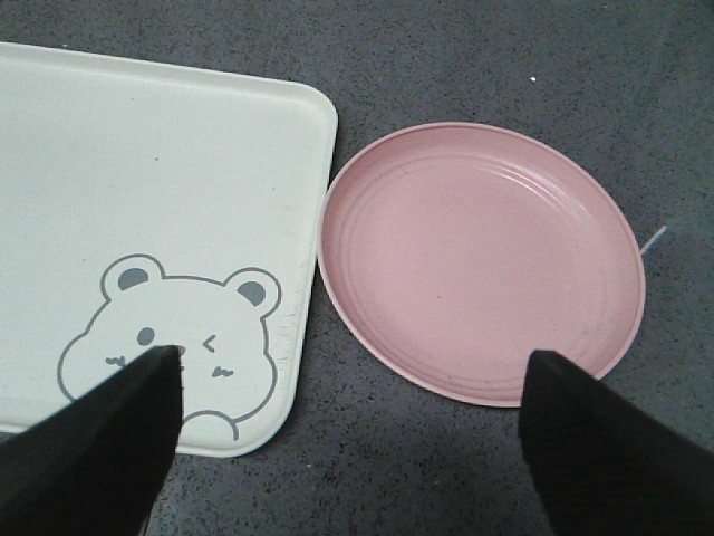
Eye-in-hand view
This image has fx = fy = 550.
In the gripper's forward direction, the gap from the tips to the pink plate near (474, 251) measures 23 centimeters.
In this image, the pink plate near (474, 251) sits on the gripper's right.
